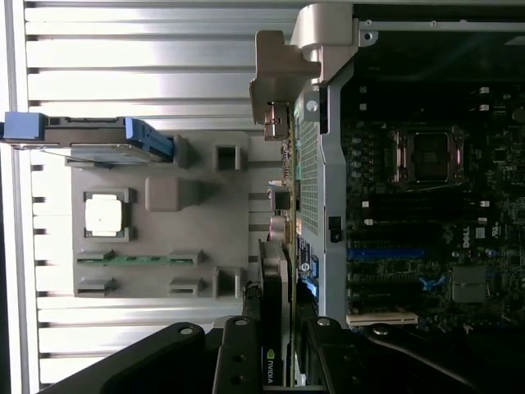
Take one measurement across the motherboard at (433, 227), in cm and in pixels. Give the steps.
Real size ≈ 30.4 cm
Edge pixels: (433, 83), (433, 330)
Size in the image = 330 − 83 = 247 px
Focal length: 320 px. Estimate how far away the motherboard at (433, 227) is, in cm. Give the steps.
Distance from the camera = focal length × real size ÷ size in the image = 320 × 30.4 ÷ 247 = 39.4 cm
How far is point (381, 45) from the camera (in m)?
0.270
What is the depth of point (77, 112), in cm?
40.1
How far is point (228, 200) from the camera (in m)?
0.404
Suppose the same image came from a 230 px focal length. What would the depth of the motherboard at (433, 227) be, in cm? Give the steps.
Distance from the camera = focal length × real size ÷ size in the image = 230 × 30.4 ÷ 247 = 28.3 cm
